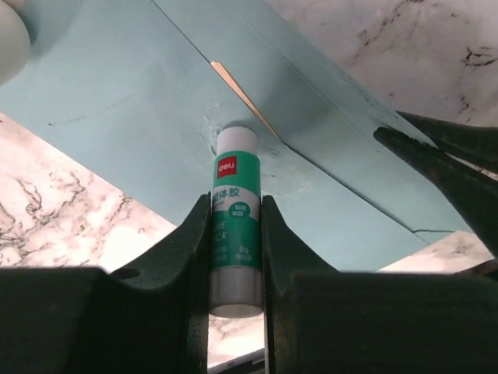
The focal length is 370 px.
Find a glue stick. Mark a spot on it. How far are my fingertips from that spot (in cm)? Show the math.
Where the fingertips would meet: at (238, 201), depth ≈ 14.9 cm
Glue stick: at (236, 266), depth ≈ 11.9 cm
Forward = object depth - fingertip depth = 11.9 - 14.9 = -3.0 cm
Right of the fingertips ≈ 0.1 cm
Down from the fingertips ≈ 1.7 cm
Total distance = √(forward² + right² + down²) = √((-3.0)² + 0.1² + 1.7²) = 3.4 cm
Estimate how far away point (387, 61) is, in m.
0.141
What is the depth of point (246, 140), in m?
0.154
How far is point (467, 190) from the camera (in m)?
0.096
